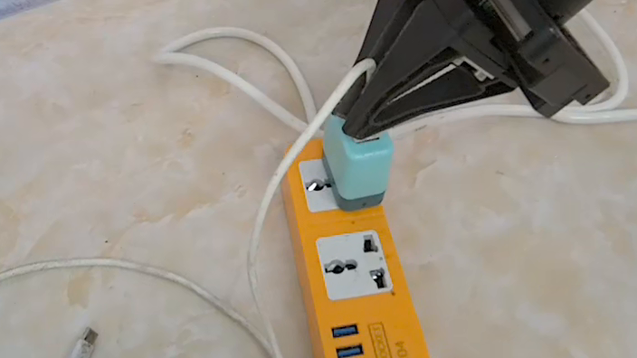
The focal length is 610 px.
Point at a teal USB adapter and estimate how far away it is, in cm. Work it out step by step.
Location: (358, 163)
Edge pixels: (323, 162), (391, 164)
Size in pixels = √((391 − 323)² + (164 − 162)²) = 68 px
Physical size ≈ 3.6 cm
Depth = focal length × physical size ÷ size in pixels = 610 × 3.6 ÷ 68 = 32.3 cm
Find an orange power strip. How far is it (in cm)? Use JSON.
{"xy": [363, 333], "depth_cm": 28.9}
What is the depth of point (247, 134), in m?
0.41
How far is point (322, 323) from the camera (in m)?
0.29
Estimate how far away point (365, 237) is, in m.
0.32
